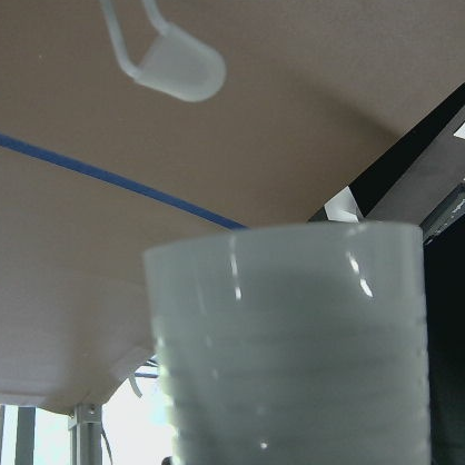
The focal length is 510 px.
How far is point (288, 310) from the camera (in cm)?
10.2
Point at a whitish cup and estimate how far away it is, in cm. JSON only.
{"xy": [289, 328], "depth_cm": 10.2}
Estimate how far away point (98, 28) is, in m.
0.30
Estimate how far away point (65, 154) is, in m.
0.36
